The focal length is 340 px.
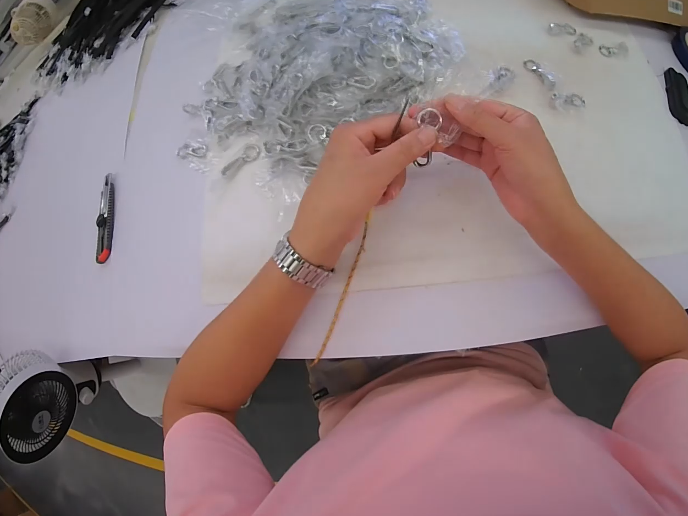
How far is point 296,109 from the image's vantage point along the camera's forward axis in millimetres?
374

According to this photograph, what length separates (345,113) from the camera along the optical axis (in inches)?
14.09

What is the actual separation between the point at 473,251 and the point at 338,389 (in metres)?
0.307

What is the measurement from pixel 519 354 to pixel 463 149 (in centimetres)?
33.8

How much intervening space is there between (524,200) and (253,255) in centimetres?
29.4

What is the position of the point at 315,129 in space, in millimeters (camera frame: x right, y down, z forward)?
(-35, -149, 371)

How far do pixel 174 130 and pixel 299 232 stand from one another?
1.106ft

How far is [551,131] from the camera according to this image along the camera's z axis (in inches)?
13.36

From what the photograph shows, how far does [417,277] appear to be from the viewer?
0.348m

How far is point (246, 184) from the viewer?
40.8cm

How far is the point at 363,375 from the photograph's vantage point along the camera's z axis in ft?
1.615

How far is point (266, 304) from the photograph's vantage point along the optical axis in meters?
0.299

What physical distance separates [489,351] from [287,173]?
373 millimetres

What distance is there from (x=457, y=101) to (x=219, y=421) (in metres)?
0.385

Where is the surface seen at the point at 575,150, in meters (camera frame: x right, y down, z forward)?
(0.281, -0.137, 0.329)

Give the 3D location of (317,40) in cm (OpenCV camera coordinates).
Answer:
(-3.7, -26.2, 34.6)

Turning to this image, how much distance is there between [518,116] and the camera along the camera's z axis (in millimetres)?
256

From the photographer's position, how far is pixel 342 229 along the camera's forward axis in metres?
0.280
